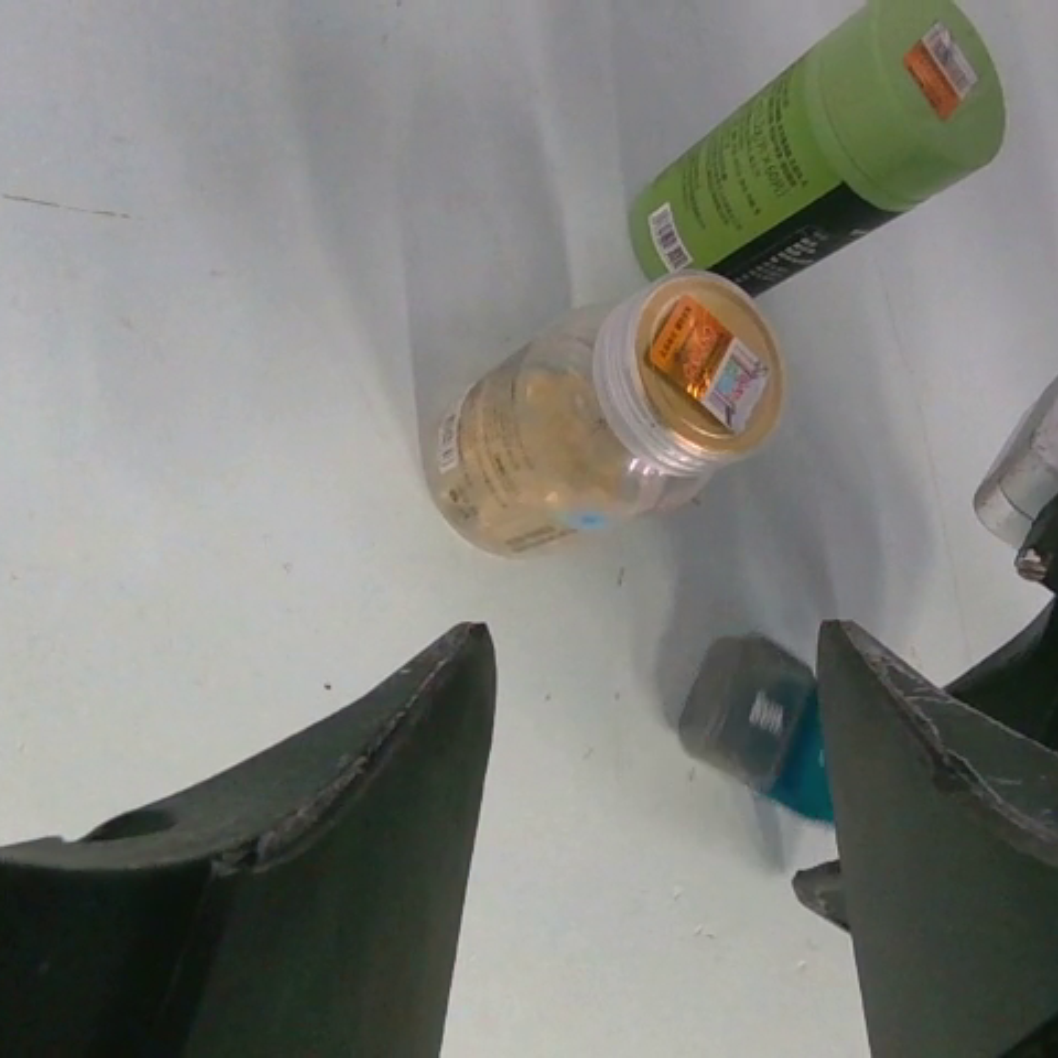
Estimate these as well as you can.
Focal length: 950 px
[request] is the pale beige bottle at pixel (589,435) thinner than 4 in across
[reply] Yes.
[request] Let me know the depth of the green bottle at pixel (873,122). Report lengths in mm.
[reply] Roughly 226 mm.
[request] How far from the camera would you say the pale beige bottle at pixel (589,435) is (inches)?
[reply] 7.6 in or so.
